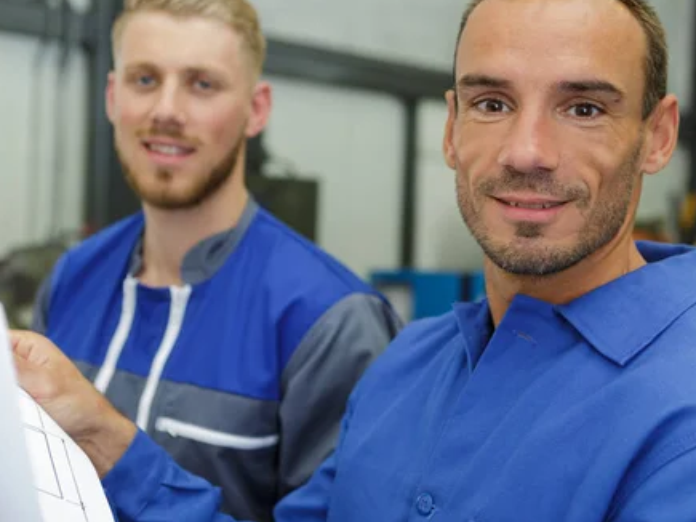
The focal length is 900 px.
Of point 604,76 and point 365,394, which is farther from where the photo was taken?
point 365,394

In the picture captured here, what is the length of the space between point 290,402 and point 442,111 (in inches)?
166

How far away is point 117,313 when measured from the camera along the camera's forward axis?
1.31m

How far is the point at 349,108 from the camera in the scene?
4.69m

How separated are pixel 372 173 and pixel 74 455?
13.5ft

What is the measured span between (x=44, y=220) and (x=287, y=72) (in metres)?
1.32

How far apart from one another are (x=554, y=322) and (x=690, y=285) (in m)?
0.12

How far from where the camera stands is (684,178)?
6002mm

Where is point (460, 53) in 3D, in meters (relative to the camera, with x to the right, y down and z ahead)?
(0.11, -0.20, 0.86)

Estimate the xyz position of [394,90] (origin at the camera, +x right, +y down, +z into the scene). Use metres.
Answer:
(0.25, -0.92, 4.87)

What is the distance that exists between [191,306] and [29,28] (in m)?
2.81

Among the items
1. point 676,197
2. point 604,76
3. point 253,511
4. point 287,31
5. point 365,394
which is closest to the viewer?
point 604,76

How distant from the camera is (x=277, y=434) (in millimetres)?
1176

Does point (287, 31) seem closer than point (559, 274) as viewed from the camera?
No

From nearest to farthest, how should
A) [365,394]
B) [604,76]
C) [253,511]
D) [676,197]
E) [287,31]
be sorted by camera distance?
[604,76]
[365,394]
[253,511]
[287,31]
[676,197]

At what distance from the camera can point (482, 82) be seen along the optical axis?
80cm

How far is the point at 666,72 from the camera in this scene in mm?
842

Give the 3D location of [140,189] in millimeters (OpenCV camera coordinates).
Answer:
(-299, -102, 1294)

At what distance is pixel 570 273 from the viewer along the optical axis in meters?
0.81

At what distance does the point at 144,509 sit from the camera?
84 centimetres

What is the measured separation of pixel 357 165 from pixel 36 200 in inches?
66.6

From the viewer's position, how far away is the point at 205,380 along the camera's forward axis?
1175 millimetres
